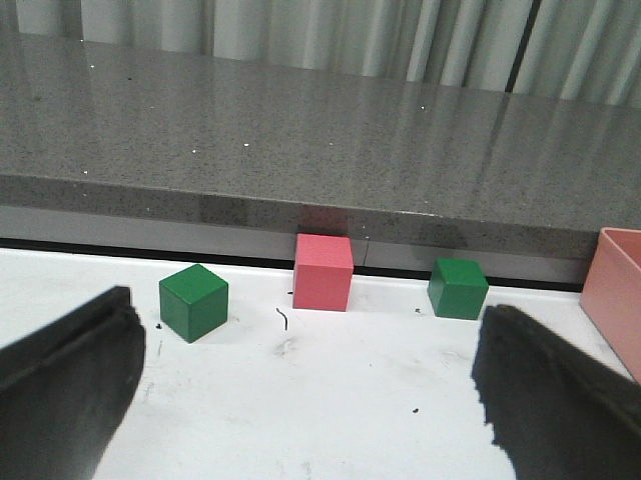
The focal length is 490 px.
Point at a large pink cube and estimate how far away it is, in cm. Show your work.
Location: (324, 269)
Edge pixels: (320, 309), (326, 236)
Span in pixels = √((326 − 320)² + (309 − 236)²) = 73 px
True span ≈ 8.1 cm
Depth = focal length × true span / span in pixels = 490 × 8.1 / 73 = 54.4 cm
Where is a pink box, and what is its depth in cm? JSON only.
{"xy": [611, 297], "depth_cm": 54.6}
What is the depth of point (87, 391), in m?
0.084
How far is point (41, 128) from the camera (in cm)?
63.7
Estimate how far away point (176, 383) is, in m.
0.434
